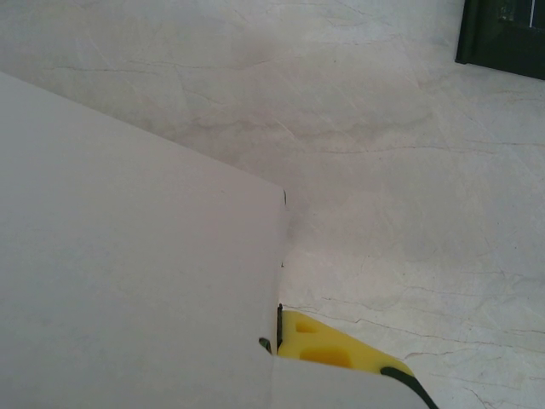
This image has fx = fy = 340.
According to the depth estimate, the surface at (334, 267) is 20.2 cm from the camera.
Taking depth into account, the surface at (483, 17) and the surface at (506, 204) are 11.8 cm apart.
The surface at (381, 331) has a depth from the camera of 19.7 cm.
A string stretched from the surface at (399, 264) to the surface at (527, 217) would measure 8.9 cm.
